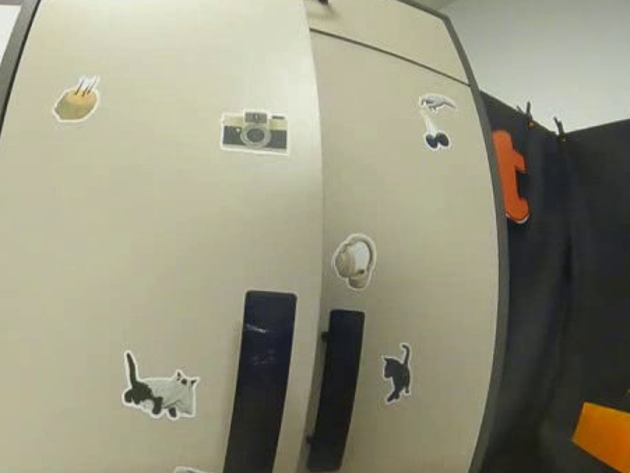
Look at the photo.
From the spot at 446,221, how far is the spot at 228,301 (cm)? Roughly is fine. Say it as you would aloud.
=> twenty-six centimetres
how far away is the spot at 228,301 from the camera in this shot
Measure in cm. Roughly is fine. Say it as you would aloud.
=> twenty-eight centimetres
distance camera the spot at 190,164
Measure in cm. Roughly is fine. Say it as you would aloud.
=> thirty centimetres
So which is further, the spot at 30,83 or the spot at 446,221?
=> the spot at 446,221
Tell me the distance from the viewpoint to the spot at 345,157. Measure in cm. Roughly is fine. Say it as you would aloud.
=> forty-one centimetres
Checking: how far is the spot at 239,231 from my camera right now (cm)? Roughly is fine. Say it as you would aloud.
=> thirty centimetres
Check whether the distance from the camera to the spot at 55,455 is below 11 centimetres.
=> no
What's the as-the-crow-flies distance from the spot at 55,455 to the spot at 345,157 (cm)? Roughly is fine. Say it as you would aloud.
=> thirty-six centimetres
